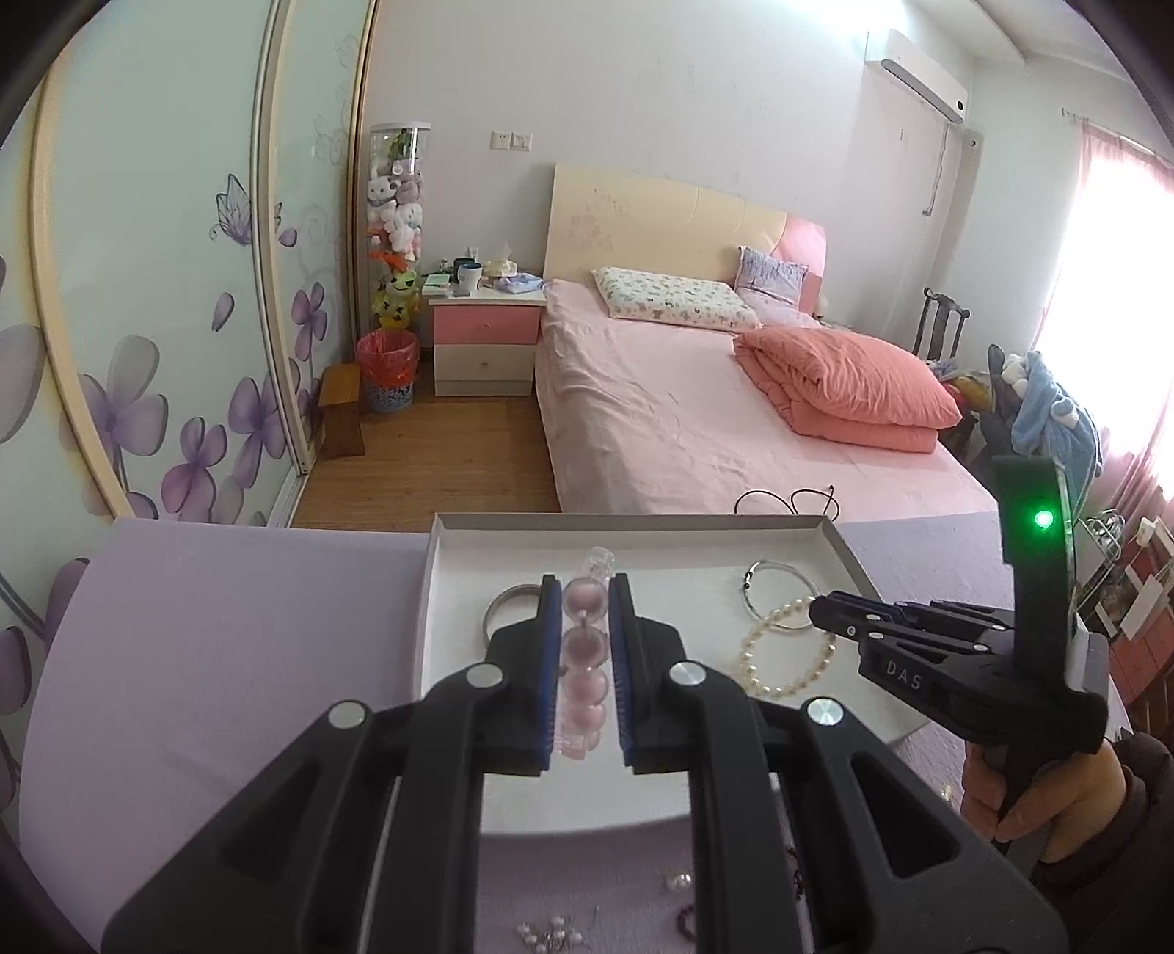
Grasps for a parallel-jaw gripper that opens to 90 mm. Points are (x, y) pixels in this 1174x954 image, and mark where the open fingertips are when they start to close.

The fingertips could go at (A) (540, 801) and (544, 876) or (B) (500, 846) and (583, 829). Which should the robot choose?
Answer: A

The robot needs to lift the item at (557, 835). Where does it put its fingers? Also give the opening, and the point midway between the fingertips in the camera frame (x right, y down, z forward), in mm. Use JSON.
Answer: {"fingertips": [[552, 814], [557, 862]], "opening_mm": 27, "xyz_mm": [-15, 175, 168]}

